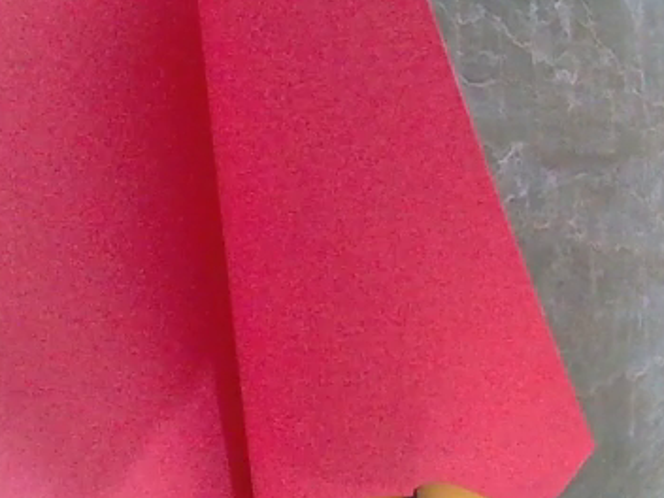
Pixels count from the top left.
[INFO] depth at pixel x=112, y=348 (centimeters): 10.8
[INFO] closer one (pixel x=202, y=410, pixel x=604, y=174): pixel x=202, y=410
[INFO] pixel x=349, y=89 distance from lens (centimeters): 9.3
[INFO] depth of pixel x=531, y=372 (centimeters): 10.3
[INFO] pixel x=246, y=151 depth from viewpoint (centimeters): 9.9
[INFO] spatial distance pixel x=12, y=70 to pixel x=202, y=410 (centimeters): 5.6
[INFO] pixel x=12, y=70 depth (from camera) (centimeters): 9.7
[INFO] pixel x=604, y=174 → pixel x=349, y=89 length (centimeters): 19.8
